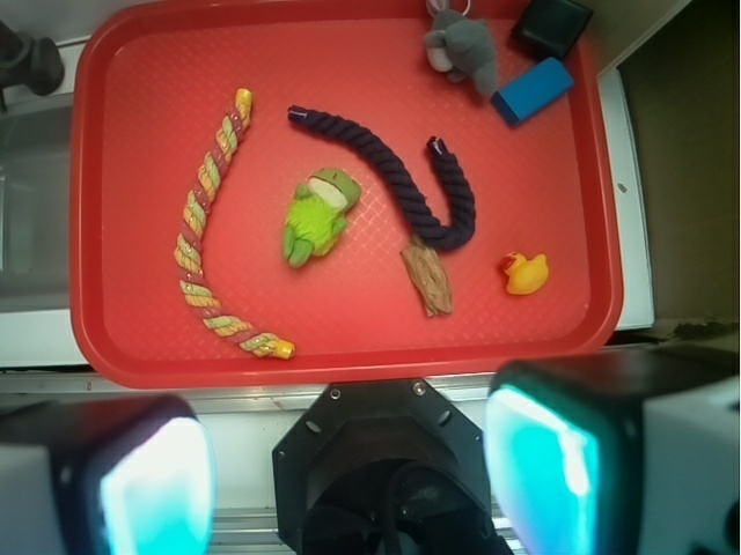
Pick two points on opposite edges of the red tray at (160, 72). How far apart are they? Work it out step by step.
Real span ≈ 40.3 cm
Edge pixels: (72, 195), (610, 189)
Apparent span = √((610 - 72)² + (195 - 189)²) = 538 px
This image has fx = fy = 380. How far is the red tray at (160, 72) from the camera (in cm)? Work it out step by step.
Depth = focal length · real span / apparent span = 380 · 40.3 / 538 = 28.5 cm
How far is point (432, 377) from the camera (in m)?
0.275
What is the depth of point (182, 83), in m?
0.291
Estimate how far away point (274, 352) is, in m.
0.265
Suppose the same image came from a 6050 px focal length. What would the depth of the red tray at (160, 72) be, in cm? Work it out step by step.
Depth = focal length · real span / apparent span = 6050 · 40.3 / 538 = 453.2 cm
